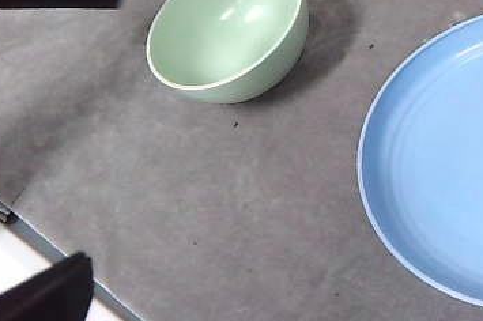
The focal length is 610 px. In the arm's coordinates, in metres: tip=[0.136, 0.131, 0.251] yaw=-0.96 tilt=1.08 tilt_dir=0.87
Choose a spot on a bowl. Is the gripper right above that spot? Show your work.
Bowl: pixel (227, 25)
Where the gripper would land: below the picture
Error right in the picture: about -0.182 m
Error up in the picture: about 0.342 m
Picture right, in the arm's axes = (cos(yaw), sin(yaw)) = (cos(-0.96), sin(-0.96)) = (0.574, -0.819)
Picture up, in the arm's axes = (-sin(yaw), cos(yaw)) = (0.819, 0.574)
Move = error right * picture right + error up * picture up = -0.182 * (0.574, -0.819) + 0.342 * (0.819, 0.574) = (0.176, 0.345) m
New position = tip + move = (0.136, 0.131) + (0.176, 0.345) = (0.312, 0.476) m
Length of the move = sqrt(0.176^2 + 0.345^2) = 0.387 m
Lined up (within 0.02 m)? 0.387 >= 0.02, so no
